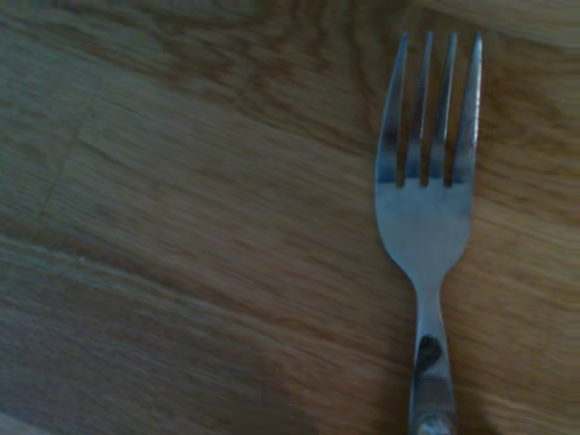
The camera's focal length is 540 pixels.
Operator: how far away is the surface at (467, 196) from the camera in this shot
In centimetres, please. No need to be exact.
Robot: 17 cm
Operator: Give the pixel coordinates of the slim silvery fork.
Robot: (424, 227)
